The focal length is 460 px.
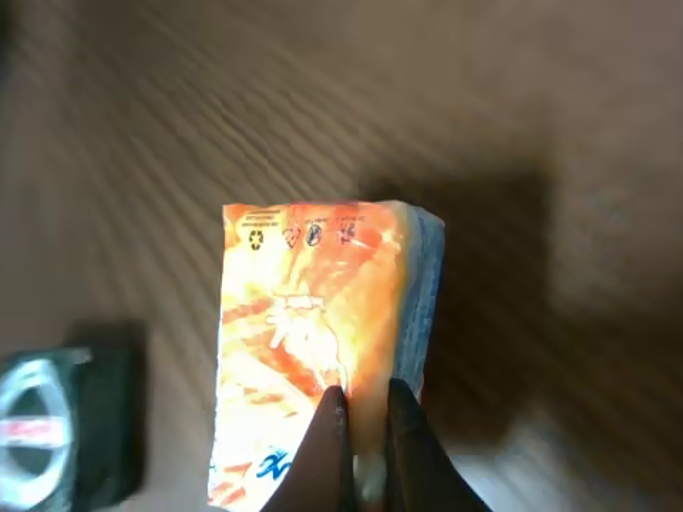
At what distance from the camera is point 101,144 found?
0.235 meters

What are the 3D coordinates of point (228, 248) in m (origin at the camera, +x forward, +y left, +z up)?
(0.121, 0.029, 0.002)

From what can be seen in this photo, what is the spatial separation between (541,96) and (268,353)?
9.7 centimetres

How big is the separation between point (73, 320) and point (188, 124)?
11.3 centimetres

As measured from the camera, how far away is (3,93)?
0.310 metres

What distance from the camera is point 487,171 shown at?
0.416ft

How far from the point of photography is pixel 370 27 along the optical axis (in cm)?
15.5

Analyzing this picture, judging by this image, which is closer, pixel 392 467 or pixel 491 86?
pixel 392 467

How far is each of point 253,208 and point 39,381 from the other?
136 millimetres

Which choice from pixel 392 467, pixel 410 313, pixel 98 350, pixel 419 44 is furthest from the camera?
pixel 98 350

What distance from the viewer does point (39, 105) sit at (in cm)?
27.9

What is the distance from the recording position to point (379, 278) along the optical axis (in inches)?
3.71

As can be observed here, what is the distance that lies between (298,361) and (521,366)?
56mm

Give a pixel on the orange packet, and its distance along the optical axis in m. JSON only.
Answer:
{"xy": [309, 320], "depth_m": 0.103}

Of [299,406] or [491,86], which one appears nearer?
[299,406]

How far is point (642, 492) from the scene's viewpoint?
0.098 meters

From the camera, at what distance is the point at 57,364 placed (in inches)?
7.17

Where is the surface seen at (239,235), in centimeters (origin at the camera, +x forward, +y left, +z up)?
(11.9, 2.6, 0.5)
